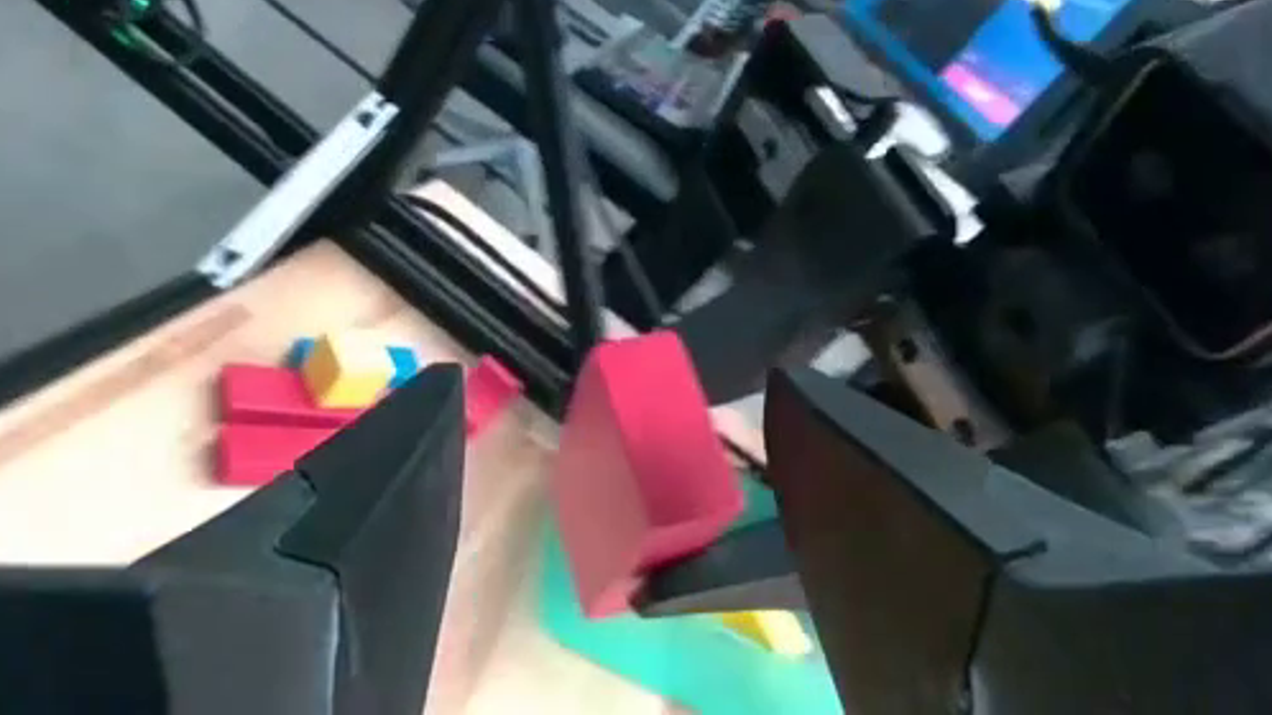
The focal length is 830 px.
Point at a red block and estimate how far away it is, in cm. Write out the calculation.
Pixel: (647, 486)
Edges: (588, 360), (666, 560)
Span in pixels = √((666 - 588)² + (560 - 360)²) = 215 px
Physical span ≈ 3.6 cm
Depth = focal length · physical span / span in pixels = 830 · 3.6 / 215 = 13.9 cm
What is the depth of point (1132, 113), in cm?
14.0
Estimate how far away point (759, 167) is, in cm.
21.9
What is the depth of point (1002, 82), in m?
0.742
